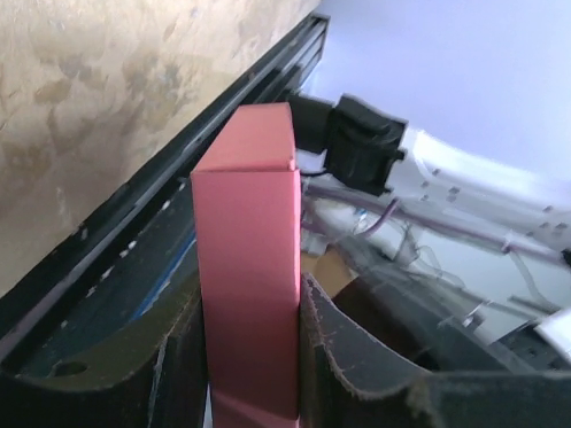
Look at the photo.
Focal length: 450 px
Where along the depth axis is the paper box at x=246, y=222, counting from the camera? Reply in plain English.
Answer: The estimated depth of the paper box at x=246, y=222 from the camera is 108 millimetres.
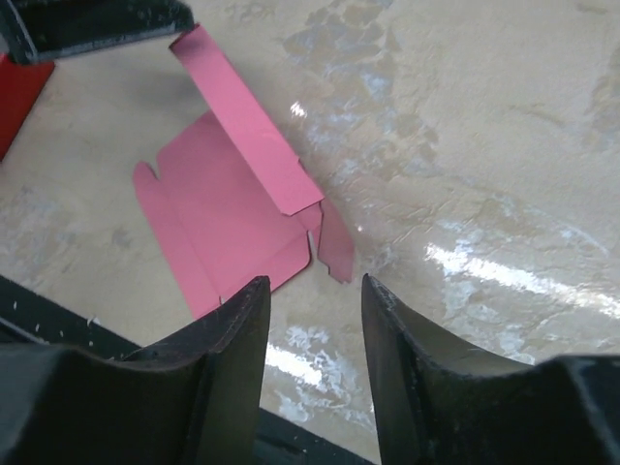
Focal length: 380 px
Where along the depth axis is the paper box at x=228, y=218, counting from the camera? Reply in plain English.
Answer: The estimated depth of the paper box at x=228, y=218 from the camera is 289 millimetres.
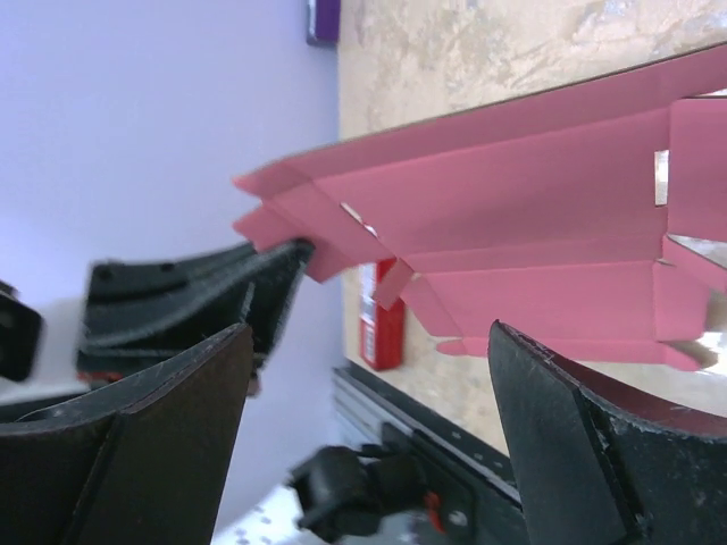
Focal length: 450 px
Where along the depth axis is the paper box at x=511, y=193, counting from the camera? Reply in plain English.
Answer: The estimated depth of the paper box at x=511, y=193 from the camera is 176 millimetres.
